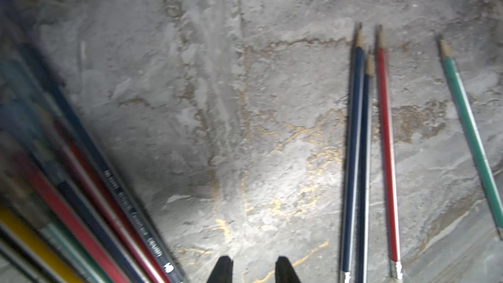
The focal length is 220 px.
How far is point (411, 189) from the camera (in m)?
0.172
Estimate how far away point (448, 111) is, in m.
0.171
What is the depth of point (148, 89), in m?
0.130
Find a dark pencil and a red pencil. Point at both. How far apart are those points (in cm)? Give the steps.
Dark pencil: pixel (354, 144), depth ~ 15.4 cm
Red pencil: pixel (382, 79), depth ~ 15.3 cm
Difference across the image ~ 4.7 cm
Depth difference = 15.4 - 15.3 = 0.1 cm
Total distance = sqrt(difference across the image**2 + depth difference**2) = sqrt(4.7**2 + 0.1**2) = 4.7 cm
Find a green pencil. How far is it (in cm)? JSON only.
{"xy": [464, 112], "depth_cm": 16.8}
